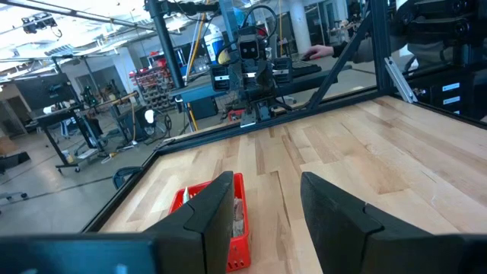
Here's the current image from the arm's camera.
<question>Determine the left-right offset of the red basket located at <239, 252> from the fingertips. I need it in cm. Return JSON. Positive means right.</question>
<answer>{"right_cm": -1.8}</answer>
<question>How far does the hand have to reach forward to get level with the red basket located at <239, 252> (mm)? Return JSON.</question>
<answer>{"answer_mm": 125}</answer>
